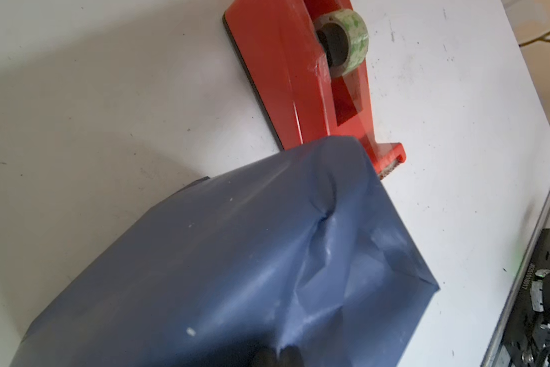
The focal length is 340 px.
- Is the greenish roll at (340, 26) too big across to fit between gripper fingers set to 0.7 in? Yes or no?
= Yes
- If the red tape dispenser at (297, 30) marks the destination, how far should the greenish roll at (340, 26) travel left/right, up/down and forward/back as the camera sees it? Measure in inches. Use signs: + is right and down and forward.
= (-1.1, +0.2, -0.2)
